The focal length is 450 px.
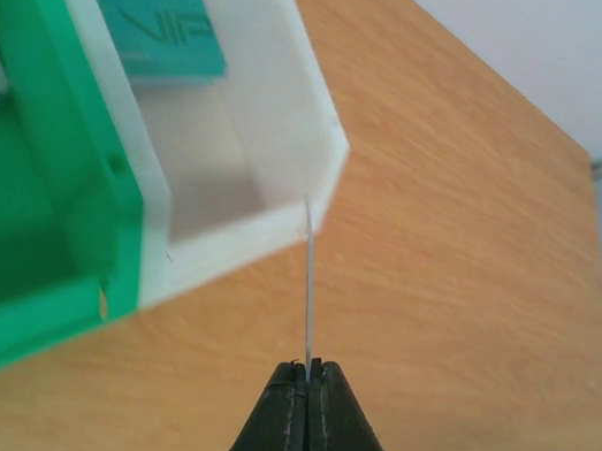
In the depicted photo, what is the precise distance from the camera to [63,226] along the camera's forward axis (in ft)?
0.706

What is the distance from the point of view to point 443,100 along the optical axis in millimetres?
474

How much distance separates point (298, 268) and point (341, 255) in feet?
0.139

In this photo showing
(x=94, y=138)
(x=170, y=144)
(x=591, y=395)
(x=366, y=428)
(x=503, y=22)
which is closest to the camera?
(x=366, y=428)

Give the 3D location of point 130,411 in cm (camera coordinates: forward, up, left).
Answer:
(22.4, -9.3, 8.5)

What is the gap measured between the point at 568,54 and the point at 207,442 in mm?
569

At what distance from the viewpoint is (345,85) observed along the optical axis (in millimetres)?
378

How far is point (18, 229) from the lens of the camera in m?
0.208

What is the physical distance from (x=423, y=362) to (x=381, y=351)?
0.050 m

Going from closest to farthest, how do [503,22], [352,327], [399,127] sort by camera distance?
[352,327], [399,127], [503,22]

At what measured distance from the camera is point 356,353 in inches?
12.76

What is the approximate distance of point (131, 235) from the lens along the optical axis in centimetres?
17.5

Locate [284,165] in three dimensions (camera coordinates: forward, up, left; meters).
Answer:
(0.274, 0.037, 0.010)

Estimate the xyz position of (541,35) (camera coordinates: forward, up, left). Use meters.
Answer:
(0.508, 0.217, -0.274)

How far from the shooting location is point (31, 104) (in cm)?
19.8

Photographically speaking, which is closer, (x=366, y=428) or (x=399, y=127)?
(x=366, y=428)

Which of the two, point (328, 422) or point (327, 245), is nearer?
point (328, 422)

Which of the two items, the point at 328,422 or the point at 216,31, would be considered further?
the point at 216,31

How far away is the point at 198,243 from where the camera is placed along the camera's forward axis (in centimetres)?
21.6

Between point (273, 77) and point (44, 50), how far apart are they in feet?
0.401

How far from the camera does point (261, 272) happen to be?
11.37 inches

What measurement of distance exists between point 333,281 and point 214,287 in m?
0.095

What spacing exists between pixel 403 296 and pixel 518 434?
0.203 meters
